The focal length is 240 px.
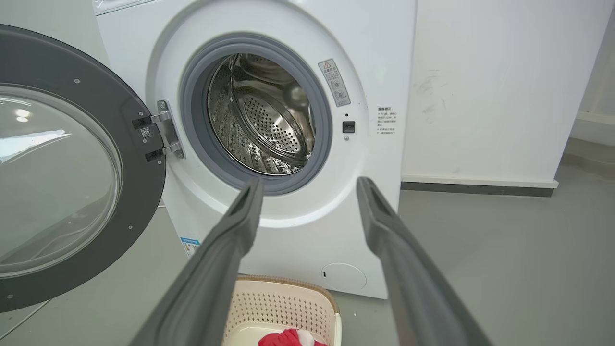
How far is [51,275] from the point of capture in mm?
418

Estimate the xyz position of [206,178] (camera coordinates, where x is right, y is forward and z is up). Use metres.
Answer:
(-0.249, 0.598, -0.016)

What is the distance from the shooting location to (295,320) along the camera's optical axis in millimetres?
569

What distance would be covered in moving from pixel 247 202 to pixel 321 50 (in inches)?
14.55

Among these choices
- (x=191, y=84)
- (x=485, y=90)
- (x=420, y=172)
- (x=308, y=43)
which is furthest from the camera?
(x=420, y=172)

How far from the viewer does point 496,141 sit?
89.0 centimetres

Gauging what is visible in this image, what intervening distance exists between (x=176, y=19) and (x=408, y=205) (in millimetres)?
967

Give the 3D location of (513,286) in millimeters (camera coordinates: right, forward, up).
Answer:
(575, 628, -316)

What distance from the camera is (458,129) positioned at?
909 mm

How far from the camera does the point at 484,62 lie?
793 millimetres

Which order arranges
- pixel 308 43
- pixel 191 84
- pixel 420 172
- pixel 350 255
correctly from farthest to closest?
pixel 420 172 > pixel 350 255 > pixel 191 84 > pixel 308 43

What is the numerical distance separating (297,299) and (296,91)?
632 millimetres

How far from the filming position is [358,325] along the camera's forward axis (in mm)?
590

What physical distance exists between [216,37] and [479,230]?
3.235 ft

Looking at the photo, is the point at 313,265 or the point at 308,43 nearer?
the point at 308,43

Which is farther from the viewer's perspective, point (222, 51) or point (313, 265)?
point (313, 265)

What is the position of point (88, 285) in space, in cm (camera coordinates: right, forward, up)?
(-72.7, 76.7, -38.0)

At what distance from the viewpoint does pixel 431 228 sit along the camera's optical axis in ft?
2.830

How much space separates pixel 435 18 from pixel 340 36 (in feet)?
2.107

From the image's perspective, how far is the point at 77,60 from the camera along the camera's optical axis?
1.261 feet

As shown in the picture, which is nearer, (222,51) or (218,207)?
(222,51)

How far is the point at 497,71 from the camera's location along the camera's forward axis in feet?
2.613

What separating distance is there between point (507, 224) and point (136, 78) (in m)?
1.204
